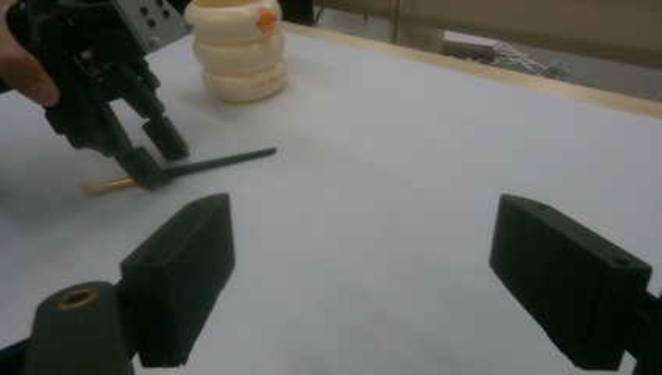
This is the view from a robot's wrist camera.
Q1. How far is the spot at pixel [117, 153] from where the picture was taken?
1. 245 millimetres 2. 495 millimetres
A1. 1

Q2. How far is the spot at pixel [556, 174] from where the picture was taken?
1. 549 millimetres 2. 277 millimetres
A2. 2

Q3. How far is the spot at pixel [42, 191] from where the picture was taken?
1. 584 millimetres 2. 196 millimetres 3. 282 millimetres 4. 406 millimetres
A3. 3

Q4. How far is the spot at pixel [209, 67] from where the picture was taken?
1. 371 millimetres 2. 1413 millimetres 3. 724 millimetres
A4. 1

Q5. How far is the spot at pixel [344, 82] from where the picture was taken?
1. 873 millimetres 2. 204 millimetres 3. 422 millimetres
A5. 3

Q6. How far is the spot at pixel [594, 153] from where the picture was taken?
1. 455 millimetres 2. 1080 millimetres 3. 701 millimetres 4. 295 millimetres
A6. 4

